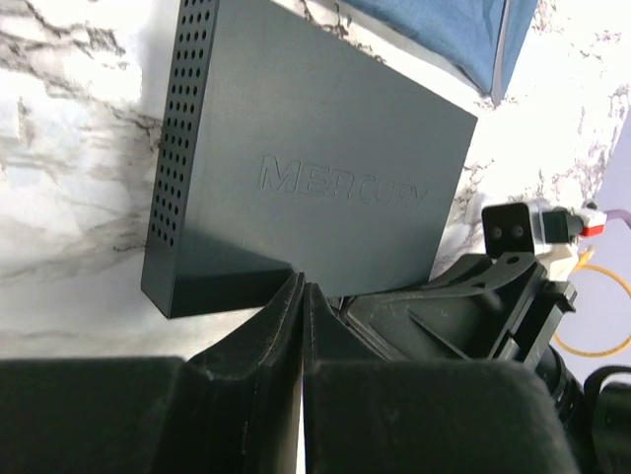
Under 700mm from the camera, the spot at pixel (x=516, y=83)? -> yes
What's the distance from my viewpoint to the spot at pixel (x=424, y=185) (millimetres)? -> About 192mm.
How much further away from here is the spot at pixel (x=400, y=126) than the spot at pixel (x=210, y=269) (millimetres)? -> The spot at pixel (x=400, y=126) is farther by 39mm.
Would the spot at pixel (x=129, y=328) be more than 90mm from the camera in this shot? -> yes
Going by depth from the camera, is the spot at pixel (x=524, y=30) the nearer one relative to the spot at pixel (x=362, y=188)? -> no
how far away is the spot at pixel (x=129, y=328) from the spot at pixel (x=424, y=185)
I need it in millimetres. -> I'd say 145mm.
